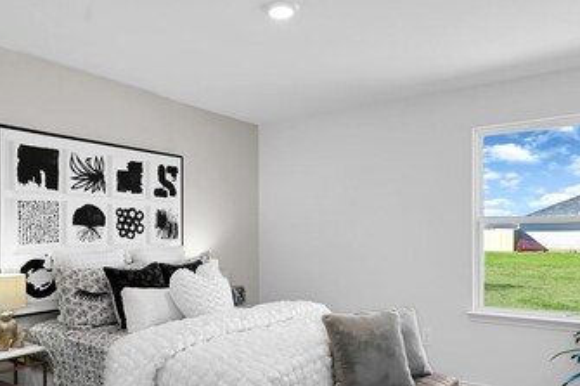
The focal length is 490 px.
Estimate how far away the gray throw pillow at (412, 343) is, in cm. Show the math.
Edge pixels: (403, 308), (422, 377)
True span ≈ 40.1 cm
Apparent span = √((422 − 403)² + (377 − 308)²) = 72 px
Distance = focal length × true span / apparent span = 490 × 40.1 / 72 = 272.9 cm
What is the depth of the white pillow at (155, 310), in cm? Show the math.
Edge pixels: (123, 310), (180, 311)
True span ≈ 35.6 cm
Apparent span = √((180 − 123)² + (311 − 310)²) = 57 px
Distance = focal length × true span / apparent span = 490 × 35.6 / 57 = 306.0 cm
